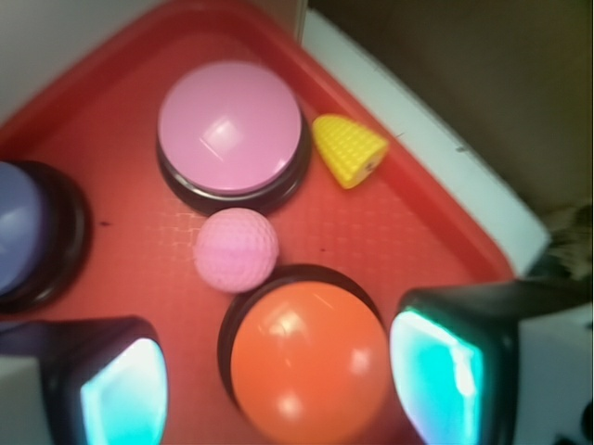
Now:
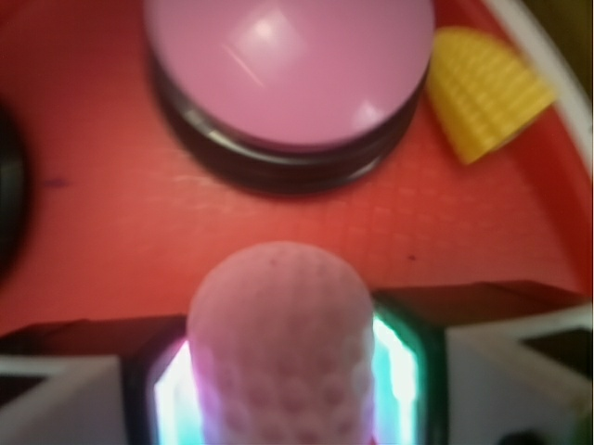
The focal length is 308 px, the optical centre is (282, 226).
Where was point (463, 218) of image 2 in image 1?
[353, 222]
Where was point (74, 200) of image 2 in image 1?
[116, 233]
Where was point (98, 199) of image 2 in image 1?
[130, 231]
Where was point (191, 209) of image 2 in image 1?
[185, 232]
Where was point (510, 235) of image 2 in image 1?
[388, 230]
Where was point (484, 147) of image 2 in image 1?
[350, 178]
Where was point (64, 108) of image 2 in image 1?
[106, 179]
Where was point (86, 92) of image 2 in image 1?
[119, 169]
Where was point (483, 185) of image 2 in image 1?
[365, 200]
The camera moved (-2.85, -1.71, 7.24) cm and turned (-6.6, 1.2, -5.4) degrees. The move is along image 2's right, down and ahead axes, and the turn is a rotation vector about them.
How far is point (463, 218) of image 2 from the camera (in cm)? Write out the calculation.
In image 1: (353, 222)
Lens distortion: small
Corrected for the turn = (353, 222) rotated by (6.6, -1.2, 5.4) degrees = (348, 193)
Disparity in x = 348 - 463 = -115 px
Pixels from centre = 348 - 282 = 66 px
Depth = (focal length × move right - pixels from centre × move ahead) / disparity = (308 × (-2.85) - 66 × 7.24) / (-115) = (-877.8 - 477.84) / (-115) = -1355.64 / (-115) = 11.8 cm
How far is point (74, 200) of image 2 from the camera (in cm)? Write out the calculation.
In image 1: (116, 233)
Lens distortion: too large to triangulate
Depth by eye ≈ 10.5 cm
